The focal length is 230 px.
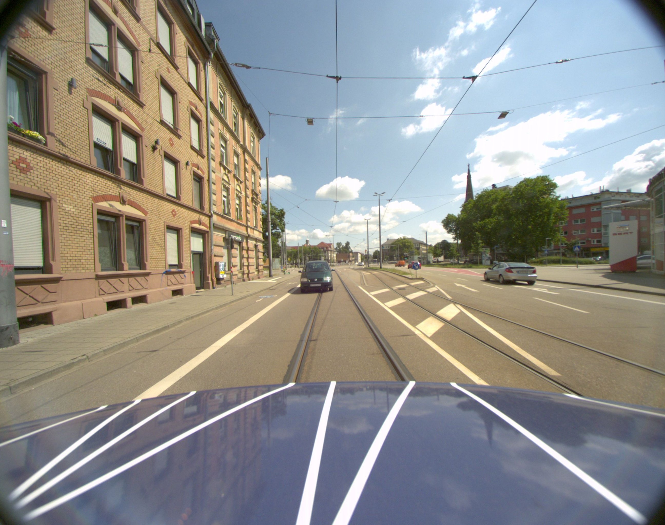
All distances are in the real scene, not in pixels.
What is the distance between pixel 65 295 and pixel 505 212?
6608cm

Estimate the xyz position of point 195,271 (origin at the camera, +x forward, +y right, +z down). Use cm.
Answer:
(1242, -735, 36)

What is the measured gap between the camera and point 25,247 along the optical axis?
18.8 ft

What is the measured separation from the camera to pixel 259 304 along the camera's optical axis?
33.4 feet

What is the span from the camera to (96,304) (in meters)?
7.19

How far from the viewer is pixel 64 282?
637 centimetres

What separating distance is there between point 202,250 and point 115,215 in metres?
5.92

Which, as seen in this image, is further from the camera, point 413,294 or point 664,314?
point 413,294

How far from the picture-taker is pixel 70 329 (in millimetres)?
6188

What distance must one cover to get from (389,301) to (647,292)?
449 inches

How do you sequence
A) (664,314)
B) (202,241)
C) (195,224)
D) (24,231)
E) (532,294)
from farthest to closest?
(202,241)
(195,224)
(532,294)
(664,314)
(24,231)

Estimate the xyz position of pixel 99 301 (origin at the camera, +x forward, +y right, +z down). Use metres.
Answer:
(7.34, -7.35, 1.14)

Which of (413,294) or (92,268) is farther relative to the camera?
(413,294)

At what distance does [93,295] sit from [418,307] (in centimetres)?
1037

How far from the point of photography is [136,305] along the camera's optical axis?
29.4 feet

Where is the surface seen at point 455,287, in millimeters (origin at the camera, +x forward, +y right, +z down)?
(13660, 7121, 1309)

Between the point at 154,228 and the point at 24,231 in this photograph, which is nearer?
the point at 24,231

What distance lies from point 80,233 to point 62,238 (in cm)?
49

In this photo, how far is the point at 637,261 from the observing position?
25.2m

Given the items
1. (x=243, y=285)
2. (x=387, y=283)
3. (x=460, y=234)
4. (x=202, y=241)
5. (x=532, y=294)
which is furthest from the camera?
(x=460, y=234)

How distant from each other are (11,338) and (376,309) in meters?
8.50

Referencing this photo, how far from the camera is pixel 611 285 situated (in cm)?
1270

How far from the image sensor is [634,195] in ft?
205
